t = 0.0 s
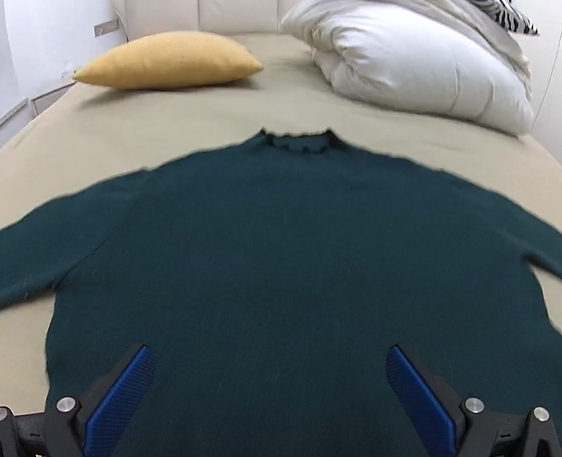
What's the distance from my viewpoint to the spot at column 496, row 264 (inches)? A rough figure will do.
about 9 inches
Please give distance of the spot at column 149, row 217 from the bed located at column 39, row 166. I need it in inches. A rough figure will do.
about 11 inches
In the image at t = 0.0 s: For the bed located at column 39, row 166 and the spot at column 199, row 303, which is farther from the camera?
the bed located at column 39, row 166
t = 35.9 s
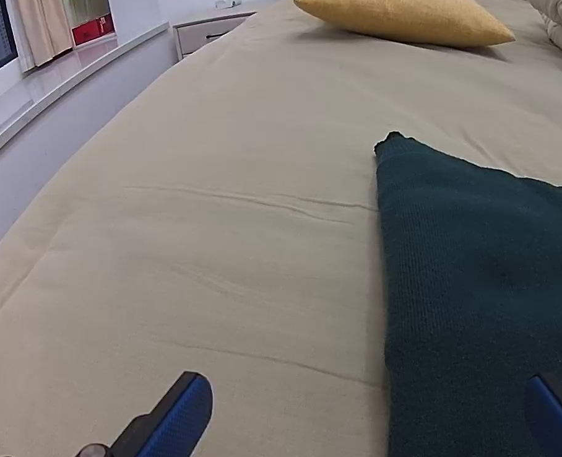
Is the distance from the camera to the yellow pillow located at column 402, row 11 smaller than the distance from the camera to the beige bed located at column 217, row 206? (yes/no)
no
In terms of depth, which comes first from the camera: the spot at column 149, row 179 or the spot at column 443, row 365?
the spot at column 443, row 365
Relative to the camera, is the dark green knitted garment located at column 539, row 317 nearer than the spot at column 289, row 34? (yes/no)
yes
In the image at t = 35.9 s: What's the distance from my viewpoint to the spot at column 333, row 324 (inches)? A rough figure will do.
about 9 inches
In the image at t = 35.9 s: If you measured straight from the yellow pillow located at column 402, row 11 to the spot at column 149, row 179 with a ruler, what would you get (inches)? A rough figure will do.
about 20 inches
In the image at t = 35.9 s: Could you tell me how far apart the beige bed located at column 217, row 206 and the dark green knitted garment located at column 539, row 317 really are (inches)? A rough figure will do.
about 11 inches
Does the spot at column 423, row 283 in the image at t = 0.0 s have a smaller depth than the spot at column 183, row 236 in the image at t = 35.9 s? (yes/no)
yes
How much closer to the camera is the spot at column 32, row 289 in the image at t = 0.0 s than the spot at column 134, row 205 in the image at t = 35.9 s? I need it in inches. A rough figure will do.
8 inches
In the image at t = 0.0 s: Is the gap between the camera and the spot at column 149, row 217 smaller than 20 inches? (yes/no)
yes
